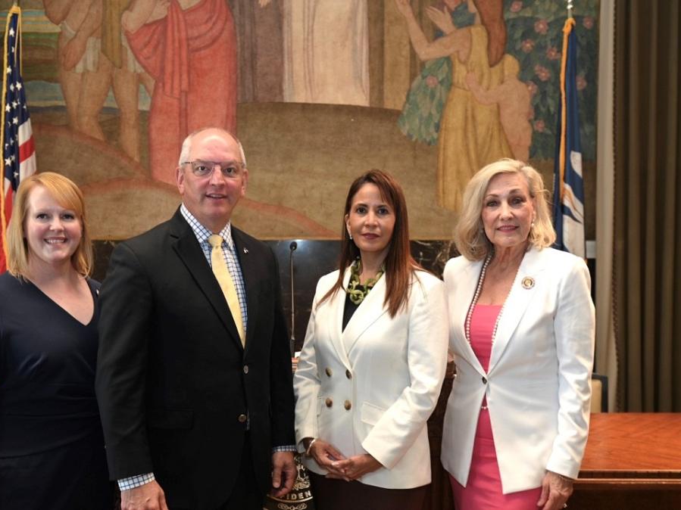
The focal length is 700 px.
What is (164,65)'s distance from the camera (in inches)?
231

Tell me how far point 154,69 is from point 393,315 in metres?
4.33

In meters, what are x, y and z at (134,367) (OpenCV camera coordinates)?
(-0.58, 0.31, 1.94)

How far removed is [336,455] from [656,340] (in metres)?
4.74

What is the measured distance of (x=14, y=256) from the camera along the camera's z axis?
2.18 metres

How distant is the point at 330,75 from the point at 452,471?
4.26 m

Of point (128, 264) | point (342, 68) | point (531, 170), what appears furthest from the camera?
point (342, 68)

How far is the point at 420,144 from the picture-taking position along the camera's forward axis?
614cm

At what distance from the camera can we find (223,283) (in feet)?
7.10

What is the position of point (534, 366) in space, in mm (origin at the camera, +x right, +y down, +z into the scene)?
(623, 360, 2302)

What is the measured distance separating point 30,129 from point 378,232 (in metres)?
4.09

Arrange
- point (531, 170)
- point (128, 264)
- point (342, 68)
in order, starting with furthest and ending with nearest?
point (342, 68) > point (531, 170) > point (128, 264)

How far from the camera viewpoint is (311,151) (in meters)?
6.05

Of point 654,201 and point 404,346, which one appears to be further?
point 654,201

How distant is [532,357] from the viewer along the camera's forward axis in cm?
230

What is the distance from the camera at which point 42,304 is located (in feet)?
6.99

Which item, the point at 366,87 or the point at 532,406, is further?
the point at 366,87

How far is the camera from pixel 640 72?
19.8ft

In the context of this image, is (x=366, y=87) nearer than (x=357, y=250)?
No

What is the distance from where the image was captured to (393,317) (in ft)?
7.64

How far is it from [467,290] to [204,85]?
4.06m

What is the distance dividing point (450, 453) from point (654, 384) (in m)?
4.45

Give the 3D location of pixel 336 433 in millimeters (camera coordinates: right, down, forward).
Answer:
(-13, 597, 2354)
